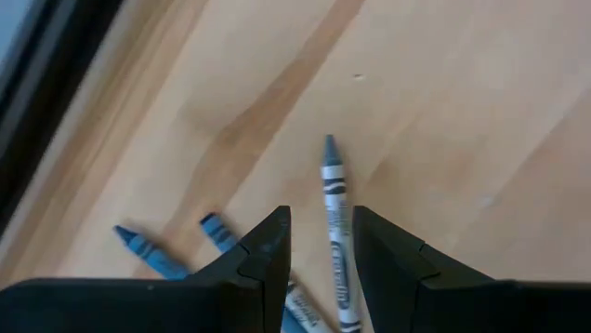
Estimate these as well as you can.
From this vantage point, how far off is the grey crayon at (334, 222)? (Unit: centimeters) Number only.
12.3
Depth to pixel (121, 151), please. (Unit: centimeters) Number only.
14.3
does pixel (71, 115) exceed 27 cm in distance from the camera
No.
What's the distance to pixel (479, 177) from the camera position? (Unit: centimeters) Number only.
11.6
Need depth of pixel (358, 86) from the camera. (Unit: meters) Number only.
0.121
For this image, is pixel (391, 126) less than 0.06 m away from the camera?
No.
